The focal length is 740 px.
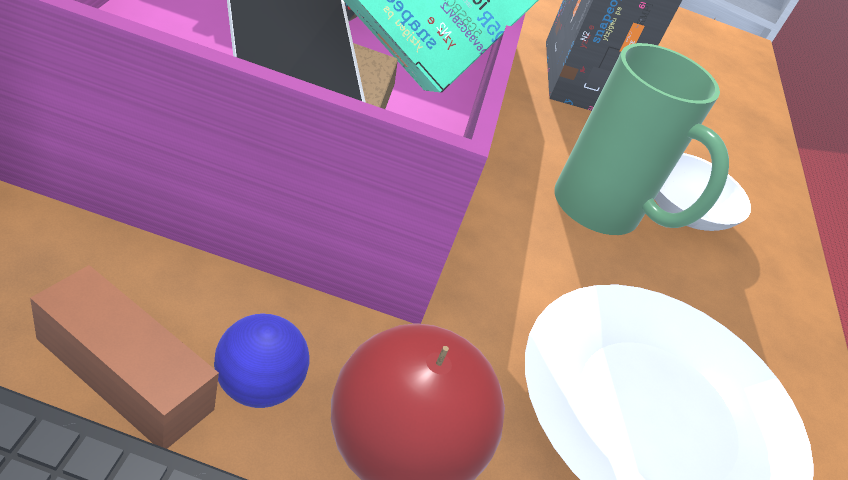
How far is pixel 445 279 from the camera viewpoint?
0.44 metres

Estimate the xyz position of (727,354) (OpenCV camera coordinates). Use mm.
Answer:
(180, 68, 440)

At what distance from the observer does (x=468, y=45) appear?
0.43m

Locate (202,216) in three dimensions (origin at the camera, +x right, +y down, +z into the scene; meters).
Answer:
(-0.117, -0.012, 0.391)

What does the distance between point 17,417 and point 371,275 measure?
0.17 meters

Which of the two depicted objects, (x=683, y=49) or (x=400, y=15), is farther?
(x=683, y=49)

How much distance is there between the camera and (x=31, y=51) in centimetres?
34.6

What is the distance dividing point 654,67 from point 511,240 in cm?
15.0

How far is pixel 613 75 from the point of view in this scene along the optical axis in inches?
18.27

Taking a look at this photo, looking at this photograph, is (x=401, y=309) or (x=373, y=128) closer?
(x=373, y=128)

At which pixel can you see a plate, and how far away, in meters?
(658, 392), 0.415 meters

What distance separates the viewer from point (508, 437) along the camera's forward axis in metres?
0.37

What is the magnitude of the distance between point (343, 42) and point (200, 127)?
132 mm

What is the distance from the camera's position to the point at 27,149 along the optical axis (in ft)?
1.27

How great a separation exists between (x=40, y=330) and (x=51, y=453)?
0.07 meters

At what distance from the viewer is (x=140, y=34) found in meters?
0.33

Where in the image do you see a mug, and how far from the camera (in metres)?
[642,143], 0.460 metres

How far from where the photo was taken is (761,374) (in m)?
0.43
